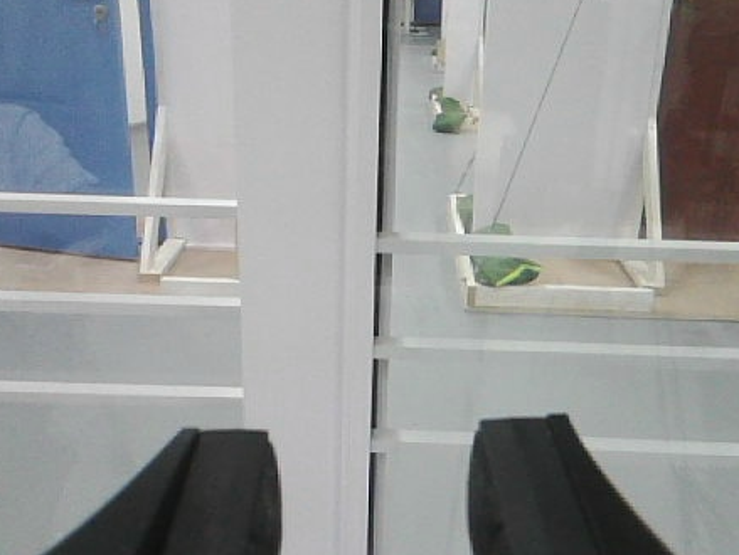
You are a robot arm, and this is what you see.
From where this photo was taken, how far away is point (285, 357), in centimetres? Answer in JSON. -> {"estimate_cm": 49.2}
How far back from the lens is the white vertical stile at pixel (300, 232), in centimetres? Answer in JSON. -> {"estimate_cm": 46.6}
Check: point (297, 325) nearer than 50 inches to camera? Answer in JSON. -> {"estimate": true}
